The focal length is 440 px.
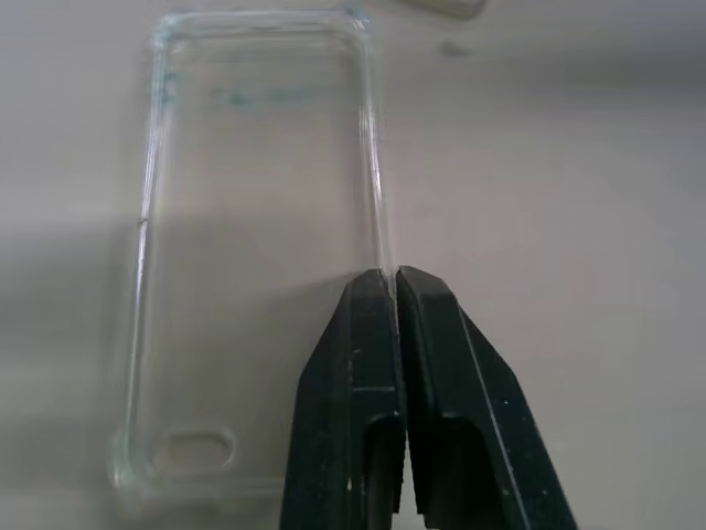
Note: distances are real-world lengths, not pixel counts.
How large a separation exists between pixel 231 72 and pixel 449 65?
63mm

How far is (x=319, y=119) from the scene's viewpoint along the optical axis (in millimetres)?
120

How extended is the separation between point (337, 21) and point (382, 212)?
0.203 feet

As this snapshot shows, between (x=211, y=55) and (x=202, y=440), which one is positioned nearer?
(x=202, y=440)

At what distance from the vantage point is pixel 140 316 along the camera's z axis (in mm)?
103

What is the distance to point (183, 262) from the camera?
108 millimetres

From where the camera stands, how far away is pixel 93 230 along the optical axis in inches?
4.25

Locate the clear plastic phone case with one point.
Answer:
[259, 221]

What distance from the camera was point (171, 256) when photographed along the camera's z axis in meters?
0.108

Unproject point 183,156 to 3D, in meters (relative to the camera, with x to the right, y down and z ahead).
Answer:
(-0.046, -0.030, 0.117)

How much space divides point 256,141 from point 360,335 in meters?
0.072

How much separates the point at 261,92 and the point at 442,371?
96mm

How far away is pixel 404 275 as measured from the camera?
0.088 metres

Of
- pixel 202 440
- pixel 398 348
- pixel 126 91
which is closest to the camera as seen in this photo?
pixel 398 348

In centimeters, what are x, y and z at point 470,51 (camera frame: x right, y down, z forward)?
(3.5, -6.4, 12.9)

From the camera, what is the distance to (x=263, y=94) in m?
0.122

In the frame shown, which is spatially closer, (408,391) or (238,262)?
(408,391)

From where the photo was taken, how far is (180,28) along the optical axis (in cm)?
12.6
